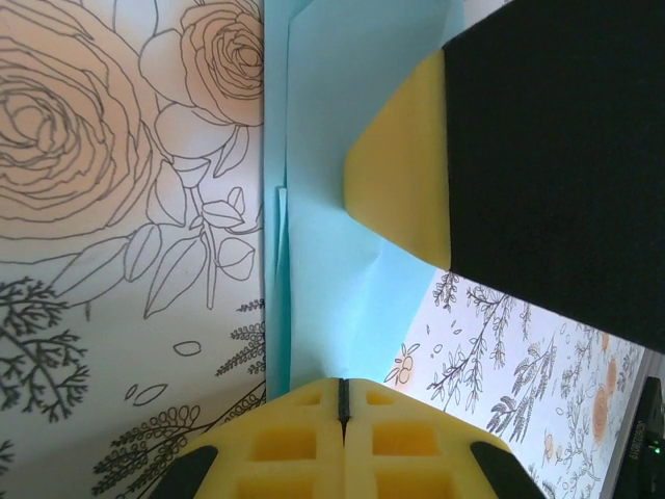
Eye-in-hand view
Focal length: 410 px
Compute the distance between the fingertips and the paper at pixel (132, 345).
about 47 millimeters
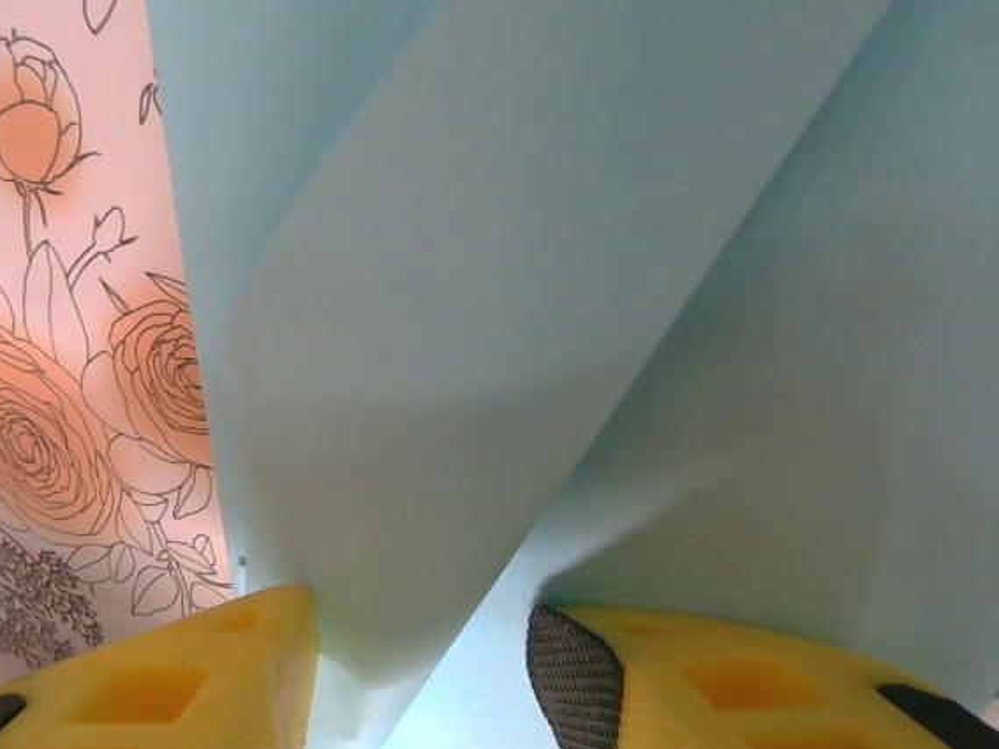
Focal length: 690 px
Compute the distance between the fingertips and the paper at pixel (44, 513).
about 79 millimeters
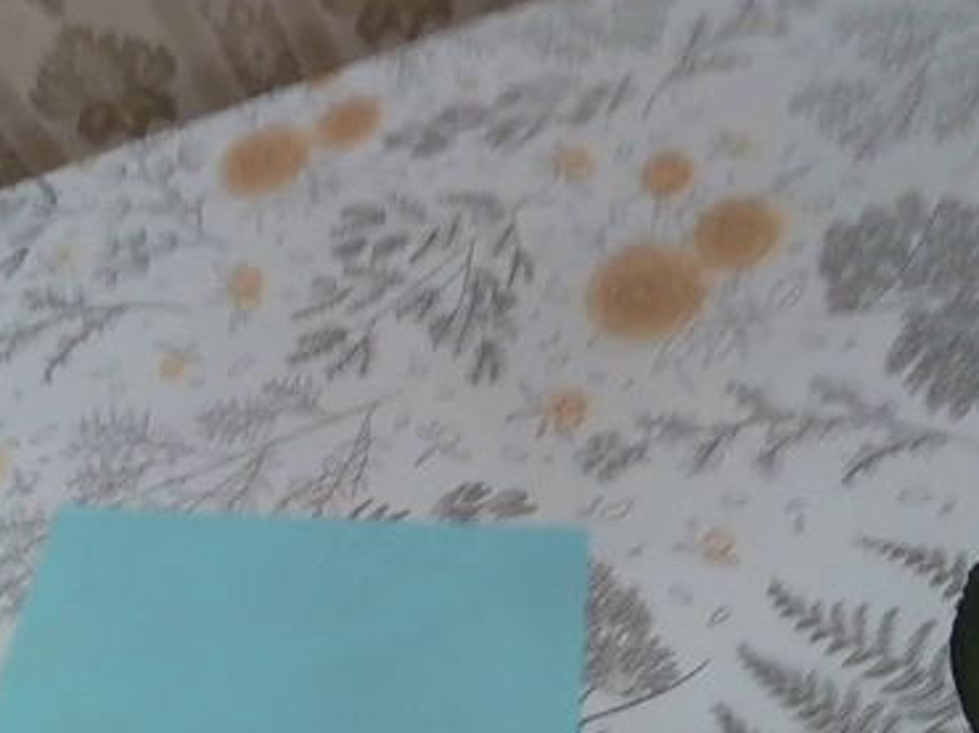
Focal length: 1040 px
Compute the distance between the fingertips and the sheet at pixel (805, 258).
about 297 millimeters
